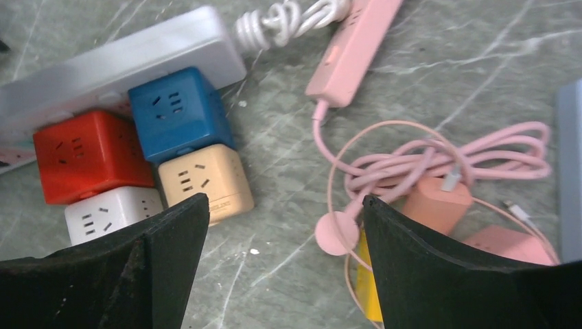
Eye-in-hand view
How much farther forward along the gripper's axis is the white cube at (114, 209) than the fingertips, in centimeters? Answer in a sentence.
In the pointing direction, the distance still to close between the jaws and the white cube at (114, 209) is 3.8 centimeters.

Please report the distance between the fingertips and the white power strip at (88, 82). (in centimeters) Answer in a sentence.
The Euclidean distance from the gripper fingertips to the white power strip at (88, 82) is 17.8 centimeters.

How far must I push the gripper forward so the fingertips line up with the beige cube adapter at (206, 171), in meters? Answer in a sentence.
The forward offset of the beige cube adapter at (206, 171) from the gripper's fingertips along the tool axis is 0.060 meters.

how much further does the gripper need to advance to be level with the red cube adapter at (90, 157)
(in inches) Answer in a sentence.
Ignoring sideways offset, the red cube adapter at (90, 157) is ahead of the fingertips along the gripper's pointing direction by 2.6 inches.

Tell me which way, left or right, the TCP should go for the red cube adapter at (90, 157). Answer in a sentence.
The lateral correction needed for the red cube adapter at (90, 157) is to the left.

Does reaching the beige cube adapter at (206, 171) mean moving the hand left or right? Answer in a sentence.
Measured against the claw, the beige cube adapter at (206, 171) lies left.

